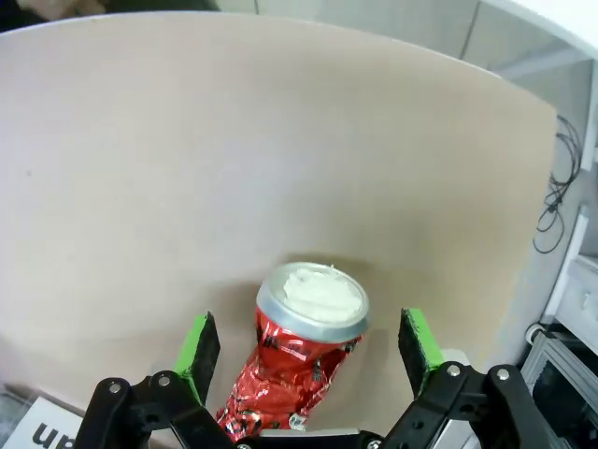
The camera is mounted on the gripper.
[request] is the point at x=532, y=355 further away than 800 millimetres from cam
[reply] Yes
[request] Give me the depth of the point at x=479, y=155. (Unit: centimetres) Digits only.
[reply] 14.6
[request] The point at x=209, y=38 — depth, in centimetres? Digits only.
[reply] 14.2
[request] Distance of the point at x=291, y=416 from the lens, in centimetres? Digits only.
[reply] 14.8
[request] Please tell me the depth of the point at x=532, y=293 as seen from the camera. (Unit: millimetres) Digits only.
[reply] 1077
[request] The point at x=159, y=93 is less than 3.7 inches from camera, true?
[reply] No
